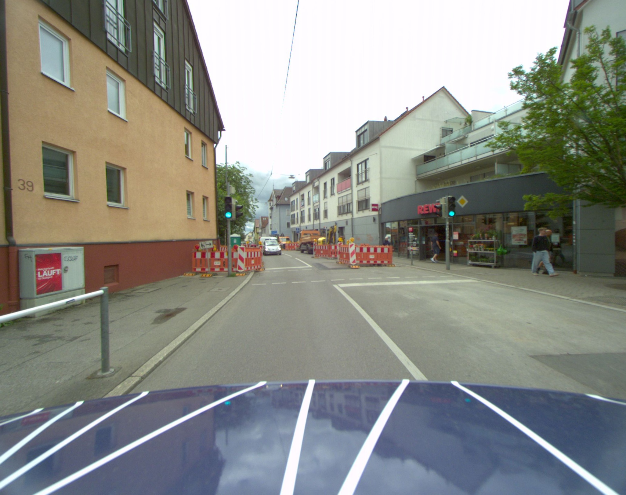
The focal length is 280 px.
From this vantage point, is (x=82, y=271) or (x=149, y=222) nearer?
(x=82, y=271)

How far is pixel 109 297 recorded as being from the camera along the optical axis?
7947mm

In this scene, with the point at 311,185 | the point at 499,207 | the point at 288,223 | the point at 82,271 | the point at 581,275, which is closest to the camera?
the point at 82,271

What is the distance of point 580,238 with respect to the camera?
11.1m

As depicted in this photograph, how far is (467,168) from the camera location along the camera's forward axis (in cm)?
2076

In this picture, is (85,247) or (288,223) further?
(288,223)

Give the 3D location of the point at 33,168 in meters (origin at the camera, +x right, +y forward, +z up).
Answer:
(-6.01, 5.92, 1.70)

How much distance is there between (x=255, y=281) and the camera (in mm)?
11492

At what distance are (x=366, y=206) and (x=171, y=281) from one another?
20.5m

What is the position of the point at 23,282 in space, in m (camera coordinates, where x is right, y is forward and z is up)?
(-5.75, 5.52, -0.68)

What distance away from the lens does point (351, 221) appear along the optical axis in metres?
30.9

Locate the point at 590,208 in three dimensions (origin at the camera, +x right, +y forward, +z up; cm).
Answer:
(891, 892, 125)

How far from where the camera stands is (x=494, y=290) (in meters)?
8.49

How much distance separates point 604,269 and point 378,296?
9.82 m

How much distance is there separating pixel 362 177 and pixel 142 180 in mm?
22096

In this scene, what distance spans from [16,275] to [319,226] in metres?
37.3

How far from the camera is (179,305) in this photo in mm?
7237

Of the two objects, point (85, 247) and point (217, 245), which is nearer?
point (85, 247)

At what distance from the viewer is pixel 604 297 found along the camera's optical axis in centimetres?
732

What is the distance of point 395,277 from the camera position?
11743mm

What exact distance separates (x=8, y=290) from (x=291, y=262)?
15.0m

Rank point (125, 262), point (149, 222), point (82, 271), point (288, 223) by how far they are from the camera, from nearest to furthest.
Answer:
1. point (82, 271)
2. point (125, 262)
3. point (149, 222)
4. point (288, 223)

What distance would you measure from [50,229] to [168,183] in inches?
198
